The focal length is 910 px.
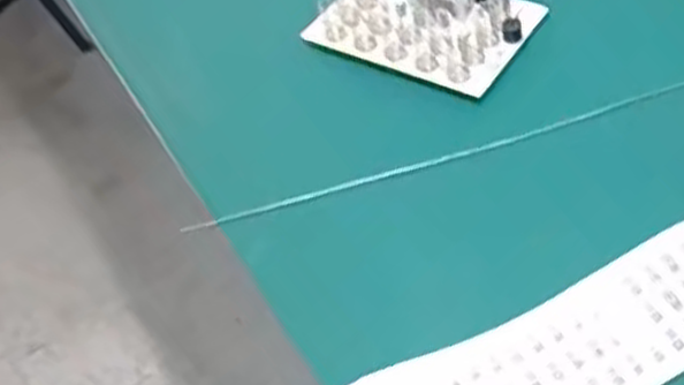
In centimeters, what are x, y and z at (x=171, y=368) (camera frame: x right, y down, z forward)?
(-23.8, 24.9, 132.0)

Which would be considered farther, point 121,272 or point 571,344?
point 121,272

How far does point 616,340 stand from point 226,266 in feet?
3.577

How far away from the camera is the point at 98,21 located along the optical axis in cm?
126.3

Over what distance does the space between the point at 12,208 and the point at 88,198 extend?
0.124m

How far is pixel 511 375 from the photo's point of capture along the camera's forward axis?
40.8 centimetres

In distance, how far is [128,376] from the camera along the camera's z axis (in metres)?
1.340

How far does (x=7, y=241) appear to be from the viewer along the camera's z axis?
64.94 inches

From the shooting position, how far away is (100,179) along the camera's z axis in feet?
5.433

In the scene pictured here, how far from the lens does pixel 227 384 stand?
1.330 meters

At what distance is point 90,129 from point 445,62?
1.259 meters

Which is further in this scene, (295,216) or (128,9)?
(128,9)

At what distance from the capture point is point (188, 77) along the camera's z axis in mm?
1354

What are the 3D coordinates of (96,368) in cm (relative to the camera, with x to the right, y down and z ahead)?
(-34.8, 25.4, 135.8)

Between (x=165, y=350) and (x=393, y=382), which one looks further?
(x=165, y=350)

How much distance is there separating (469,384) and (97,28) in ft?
3.257

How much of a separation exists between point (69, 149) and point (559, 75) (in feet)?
3.714

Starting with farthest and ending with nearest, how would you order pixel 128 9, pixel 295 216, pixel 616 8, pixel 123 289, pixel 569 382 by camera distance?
pixel 123 289, pixel 128 9, pixel 616 8, pixel 295 216, pixel 569 382

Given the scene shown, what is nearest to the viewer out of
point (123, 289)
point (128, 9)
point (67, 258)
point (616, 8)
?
point (616, 8)

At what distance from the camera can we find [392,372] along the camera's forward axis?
40.5 centimetres

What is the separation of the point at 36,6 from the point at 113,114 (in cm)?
28.3

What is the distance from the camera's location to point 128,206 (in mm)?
1587

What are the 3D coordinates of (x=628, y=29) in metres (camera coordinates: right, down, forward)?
(0.225, -0.129, 0.705)
